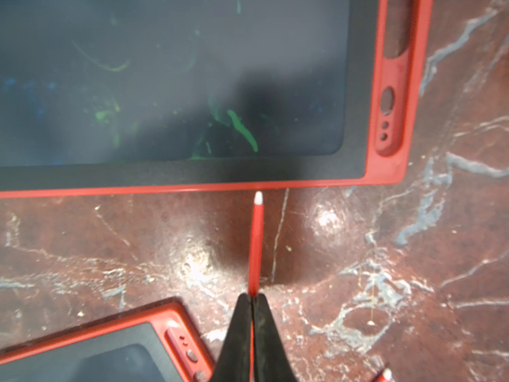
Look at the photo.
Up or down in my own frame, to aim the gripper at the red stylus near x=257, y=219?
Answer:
Move the gripper up.
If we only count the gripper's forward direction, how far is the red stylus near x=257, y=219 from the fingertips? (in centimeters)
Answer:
About 1.5 cm along the axis.
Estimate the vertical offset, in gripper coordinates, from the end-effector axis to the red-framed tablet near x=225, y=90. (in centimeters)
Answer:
You'd move 7.6 cm up.
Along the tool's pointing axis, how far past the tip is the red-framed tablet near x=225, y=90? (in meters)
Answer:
Around 0.023 m to go.
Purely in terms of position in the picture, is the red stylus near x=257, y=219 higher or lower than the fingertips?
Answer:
The red stylus near x=257, y=219 is higher in the picture.
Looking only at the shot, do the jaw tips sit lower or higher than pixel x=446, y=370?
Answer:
The jaw tips are higher in the shot.
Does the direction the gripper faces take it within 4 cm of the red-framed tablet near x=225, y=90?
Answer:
no
